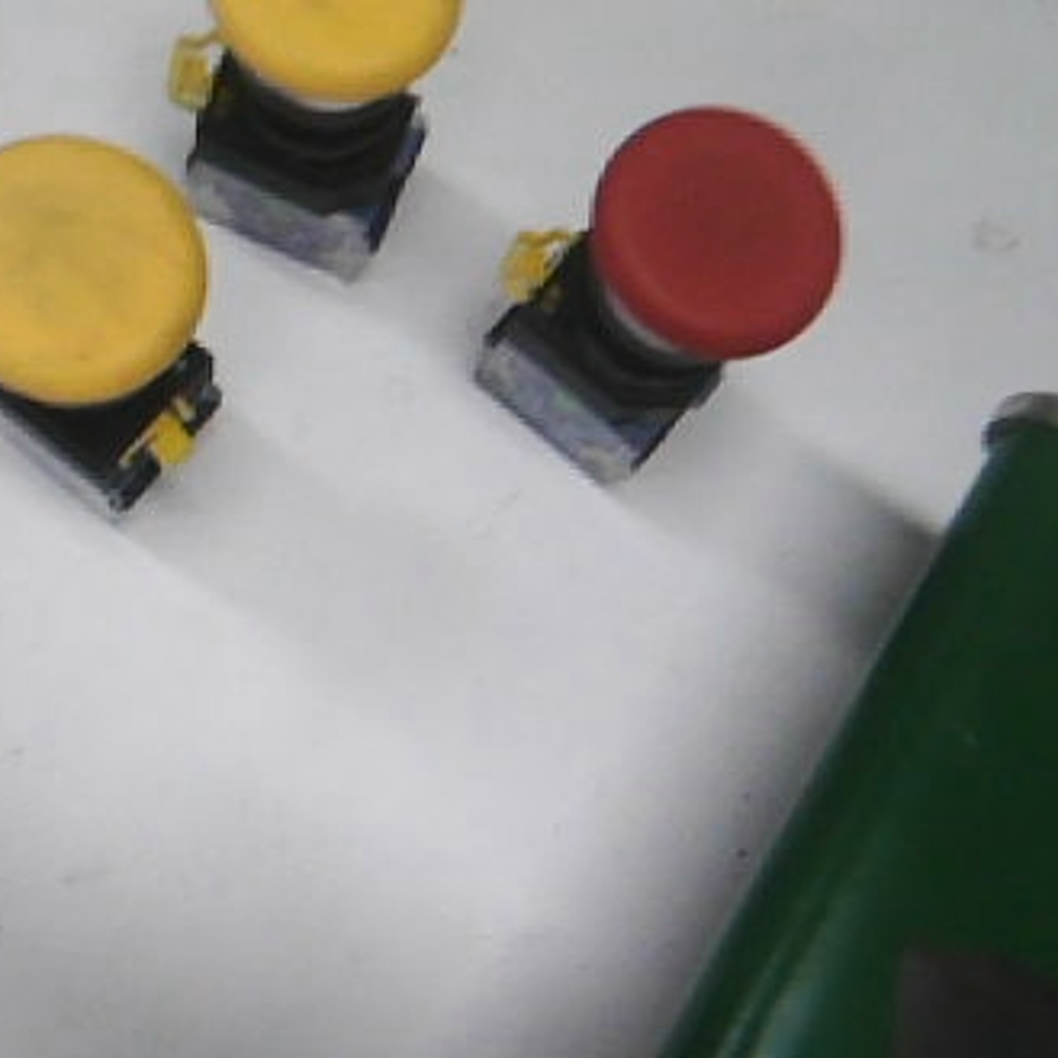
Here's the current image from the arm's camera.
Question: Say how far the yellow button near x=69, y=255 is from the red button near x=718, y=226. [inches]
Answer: It comes to 3.7 inches.

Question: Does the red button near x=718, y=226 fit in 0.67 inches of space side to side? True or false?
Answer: False.

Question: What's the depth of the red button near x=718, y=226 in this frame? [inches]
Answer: The red button near x=718, y=226 sits about 9.1 inches away.

